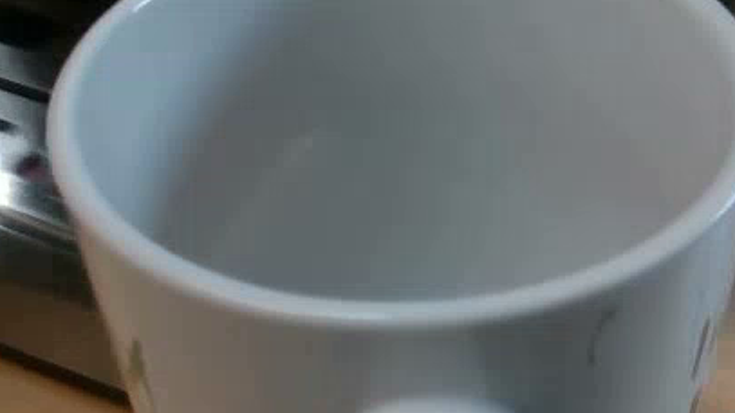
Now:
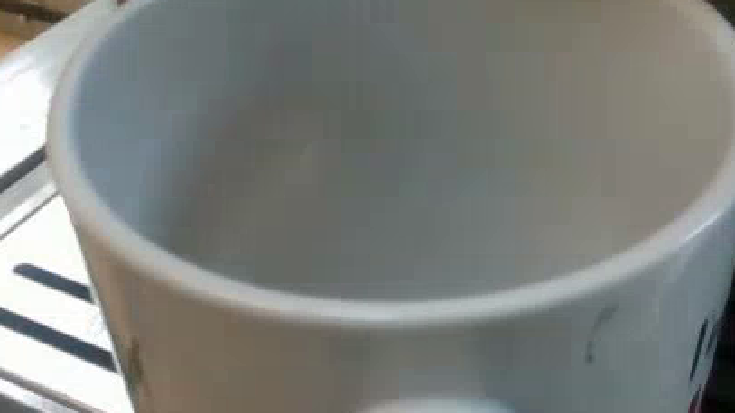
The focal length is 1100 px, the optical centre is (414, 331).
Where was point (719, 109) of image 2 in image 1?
moved
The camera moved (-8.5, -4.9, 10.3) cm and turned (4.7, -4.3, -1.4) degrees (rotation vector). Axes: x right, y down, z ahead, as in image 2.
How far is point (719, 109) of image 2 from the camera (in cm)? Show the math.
In image 1: it moved, so can't triangulate
Depth ≈ 13.8 cm
